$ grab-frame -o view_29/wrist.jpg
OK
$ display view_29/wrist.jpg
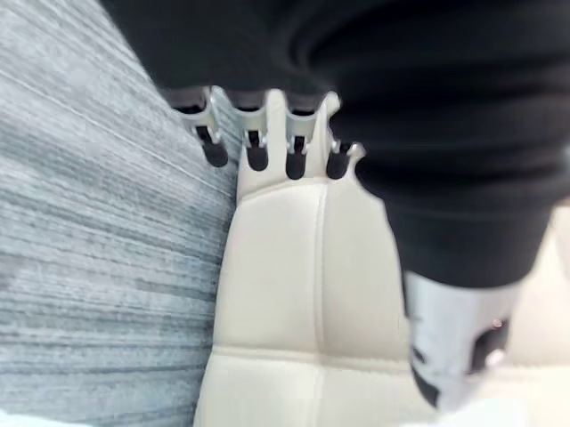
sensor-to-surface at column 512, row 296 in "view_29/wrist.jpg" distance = 2.4 inches
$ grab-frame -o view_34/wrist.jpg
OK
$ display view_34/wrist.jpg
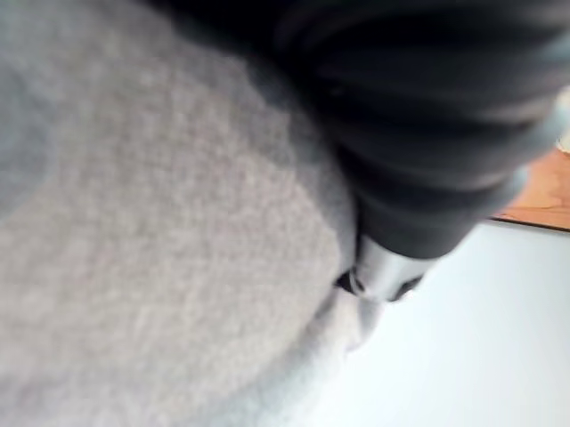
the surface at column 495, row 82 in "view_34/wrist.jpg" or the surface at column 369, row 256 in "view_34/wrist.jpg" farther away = the surface at column 369, row 256 in "view_34/wrist.jpg"
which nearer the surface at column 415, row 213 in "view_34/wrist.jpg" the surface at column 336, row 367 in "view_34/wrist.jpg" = the surface at column 415, row 213 in "view_34/wrist.jpg"
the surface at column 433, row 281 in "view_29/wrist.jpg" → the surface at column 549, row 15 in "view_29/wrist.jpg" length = 2.0 inches
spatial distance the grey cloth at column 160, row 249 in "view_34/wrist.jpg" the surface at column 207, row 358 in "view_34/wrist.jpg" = 1.2 inches
